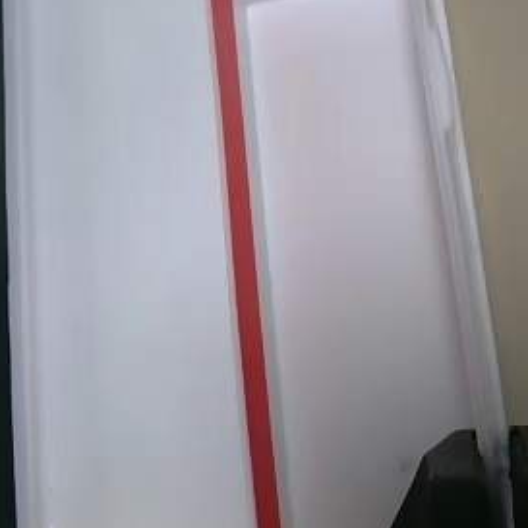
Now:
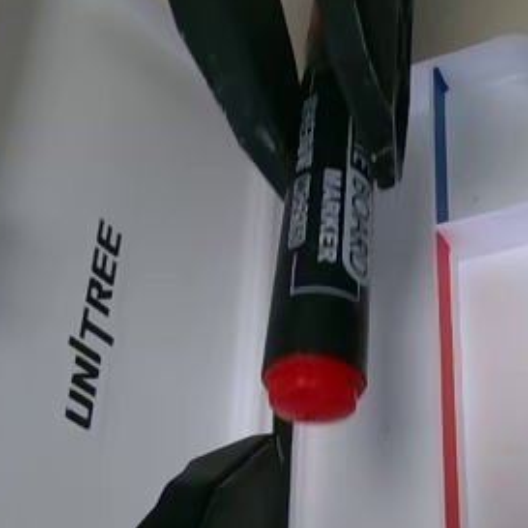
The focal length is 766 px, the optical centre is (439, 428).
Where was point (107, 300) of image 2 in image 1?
out of view
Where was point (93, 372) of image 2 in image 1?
out of view
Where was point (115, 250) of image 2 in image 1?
out of view
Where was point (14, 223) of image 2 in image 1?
out of view
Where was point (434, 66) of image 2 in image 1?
out of view
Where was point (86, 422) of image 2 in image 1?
out of view
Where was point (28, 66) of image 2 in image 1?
out of view
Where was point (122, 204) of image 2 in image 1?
out of view
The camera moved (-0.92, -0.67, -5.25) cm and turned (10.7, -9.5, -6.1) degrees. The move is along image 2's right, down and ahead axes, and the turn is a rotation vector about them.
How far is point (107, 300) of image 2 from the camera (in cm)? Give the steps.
Match in image 1: out of view, so can't triangulate
Depth by eye ≈ 18.2 cm
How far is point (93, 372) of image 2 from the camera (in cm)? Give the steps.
Match in image 1: out of view, so can't triangulate
Depth by eye ≈ 17.4 cm
